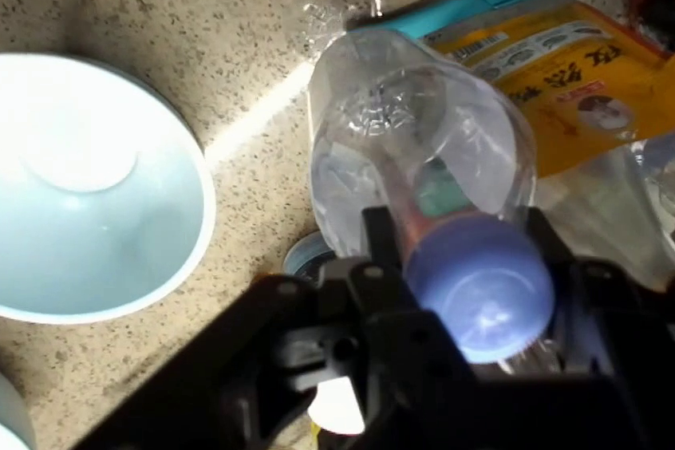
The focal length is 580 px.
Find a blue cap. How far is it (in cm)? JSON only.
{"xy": [479, 278], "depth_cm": 13.6}
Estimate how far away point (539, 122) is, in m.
0.334
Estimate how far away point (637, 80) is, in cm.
33.5
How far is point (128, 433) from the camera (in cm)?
8.4
